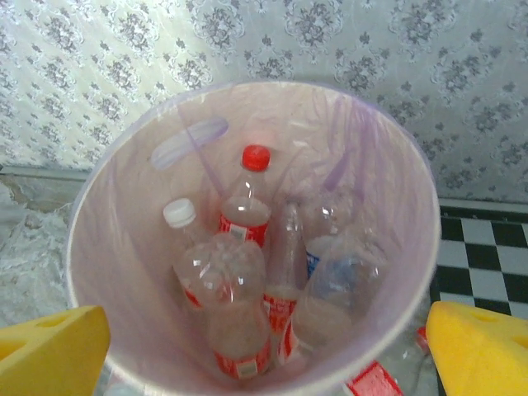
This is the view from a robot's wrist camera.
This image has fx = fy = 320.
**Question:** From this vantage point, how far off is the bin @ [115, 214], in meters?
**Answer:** Close to 0.280 meters.

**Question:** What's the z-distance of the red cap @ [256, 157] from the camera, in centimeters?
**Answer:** It's about 34.5 centimeters away.

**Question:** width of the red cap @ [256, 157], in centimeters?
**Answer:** Close to 3.0 centimeters.

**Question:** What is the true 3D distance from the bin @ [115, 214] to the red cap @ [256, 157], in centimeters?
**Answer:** It's about 14.9 centimeters.

